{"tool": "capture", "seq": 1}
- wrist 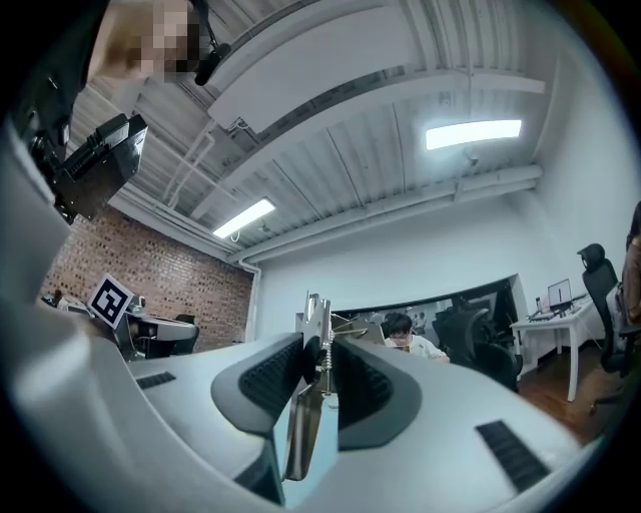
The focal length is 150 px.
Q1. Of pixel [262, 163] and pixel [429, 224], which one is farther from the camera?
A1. pixel [429, 224]

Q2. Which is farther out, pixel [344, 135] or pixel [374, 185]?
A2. pixel [374, 185]

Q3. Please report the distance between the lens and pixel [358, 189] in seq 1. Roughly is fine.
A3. 7 ft

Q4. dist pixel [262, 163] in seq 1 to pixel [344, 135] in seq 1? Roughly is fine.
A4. 3 ft

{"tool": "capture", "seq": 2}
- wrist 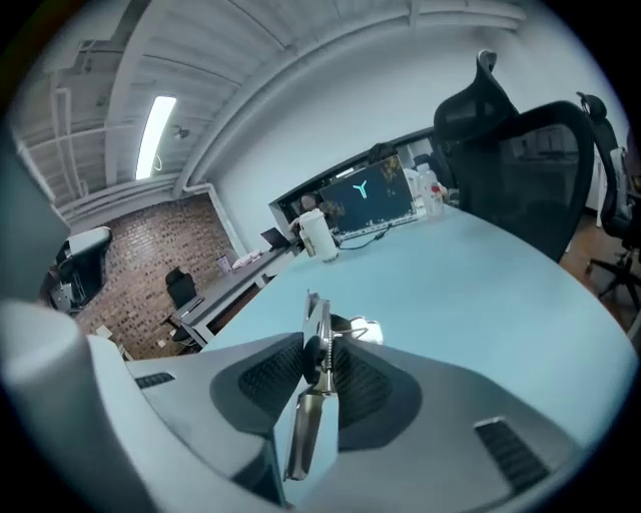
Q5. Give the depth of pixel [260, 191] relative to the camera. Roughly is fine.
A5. 7 ft

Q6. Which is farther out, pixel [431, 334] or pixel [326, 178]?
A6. pixel [326, 178]

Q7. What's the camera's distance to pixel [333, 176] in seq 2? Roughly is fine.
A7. 6 ft

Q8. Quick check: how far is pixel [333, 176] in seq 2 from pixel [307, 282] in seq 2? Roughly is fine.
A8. 6 ft

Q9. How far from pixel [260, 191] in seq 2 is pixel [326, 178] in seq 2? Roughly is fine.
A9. 3 ft

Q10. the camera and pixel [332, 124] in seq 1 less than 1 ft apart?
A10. no

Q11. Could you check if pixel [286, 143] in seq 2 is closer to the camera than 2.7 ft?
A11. no

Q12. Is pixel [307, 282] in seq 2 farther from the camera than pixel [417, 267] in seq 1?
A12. no

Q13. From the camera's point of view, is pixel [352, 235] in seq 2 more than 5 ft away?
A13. no

